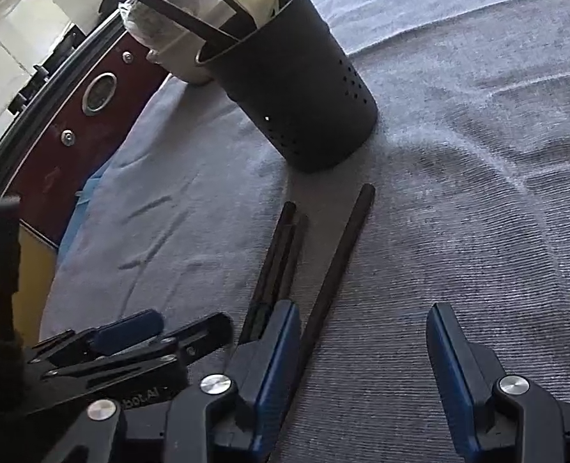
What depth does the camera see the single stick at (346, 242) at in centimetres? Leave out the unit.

20.3

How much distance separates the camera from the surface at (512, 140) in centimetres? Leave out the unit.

17.2

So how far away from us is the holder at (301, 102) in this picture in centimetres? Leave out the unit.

21.5

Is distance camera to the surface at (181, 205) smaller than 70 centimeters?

Yes

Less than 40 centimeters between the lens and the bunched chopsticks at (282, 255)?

Yes

